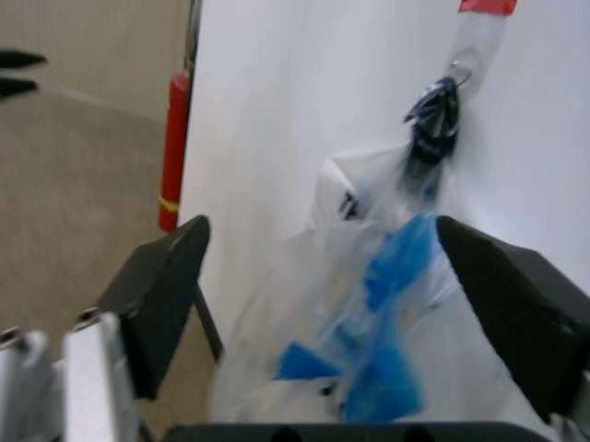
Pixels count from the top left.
Operator: distance camera pixel <27, 126>
Measure in centimetres. Format: JSON
Robot: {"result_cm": 135.0}
Operator: Give me the range from the camera to pixel <235, 92>. Measure in centimetres. Format: JSON
Robot: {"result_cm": 69.6}
Operator: In the actual world, pixel <423, 22> is how far from pixel <235, 92>? Measure in centimetres. Format: JSON
Robot: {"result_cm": 46.5}
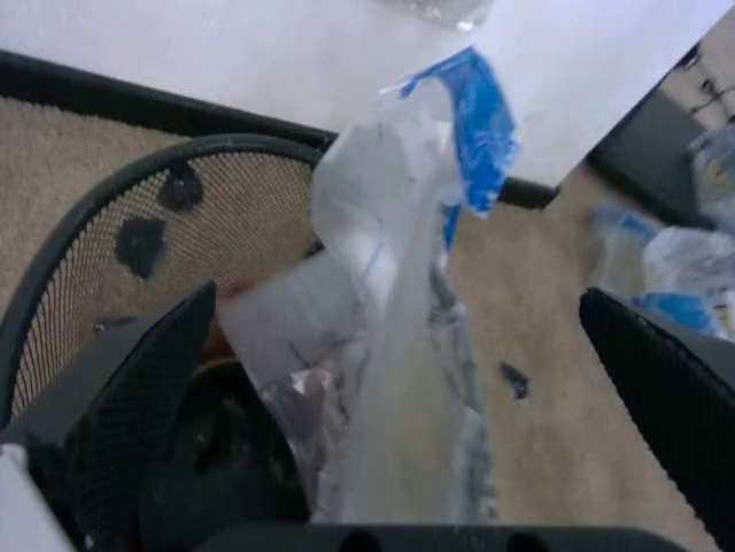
Operator: distance camera pixel <168, 45>
Measure in centimetres. Format: JSON
Robot: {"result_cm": 42.8}
Operator: Give me the range from the camera to pixel <280, 53>. Measure in centimetres. Format: JSON
Robot: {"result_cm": 45.8}
Operator: In the actual world, pixel <629, 489> is how far from pixel <527, 160>? Measure in centimetres. Format: JSON
Robot: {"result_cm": 45.0}
